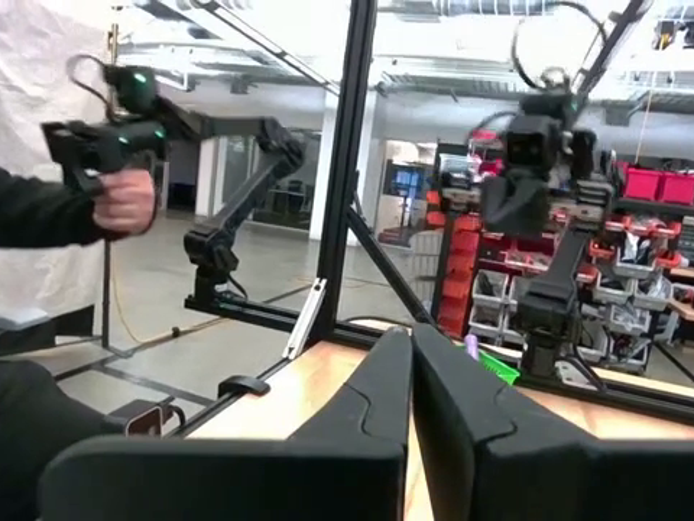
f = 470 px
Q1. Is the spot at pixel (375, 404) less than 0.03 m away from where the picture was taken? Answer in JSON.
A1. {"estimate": false}

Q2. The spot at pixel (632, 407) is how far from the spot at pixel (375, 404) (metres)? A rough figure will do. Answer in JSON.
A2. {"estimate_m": 0.8}

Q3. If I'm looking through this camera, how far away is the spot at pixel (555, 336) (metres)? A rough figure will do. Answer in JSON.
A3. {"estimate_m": 0.7}

